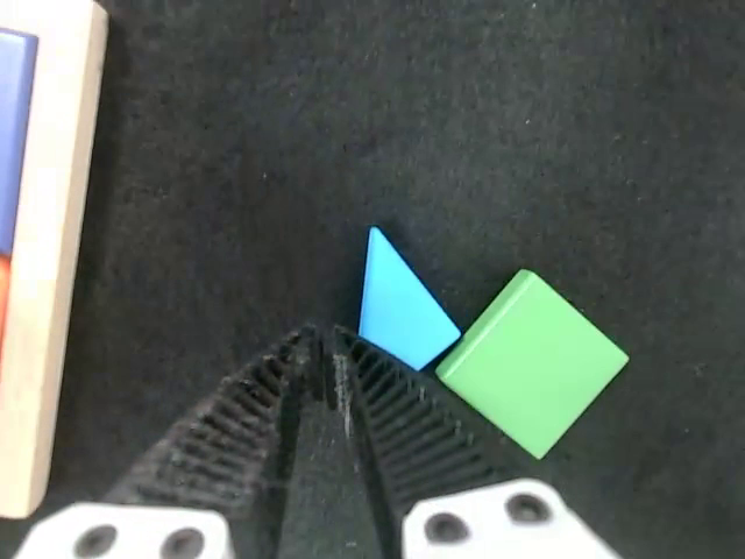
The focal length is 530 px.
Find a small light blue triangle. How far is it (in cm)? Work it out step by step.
Pixel: (397, 303)
Edges: (358, 327), (419, 280)
Apparent size = sqrt((419 - 358)^2 + (327 - 280)^2) = 77 px
Physical size ≈ 1.9 cm
Distance = focal length * physical size / apparent size = 530 * 1.9 / 77 = 13.1 cm
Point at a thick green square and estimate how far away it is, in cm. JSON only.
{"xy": [534, 360], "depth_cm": 13.5}
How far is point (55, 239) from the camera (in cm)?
12.5
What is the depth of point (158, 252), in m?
0.13
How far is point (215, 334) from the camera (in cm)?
13.6
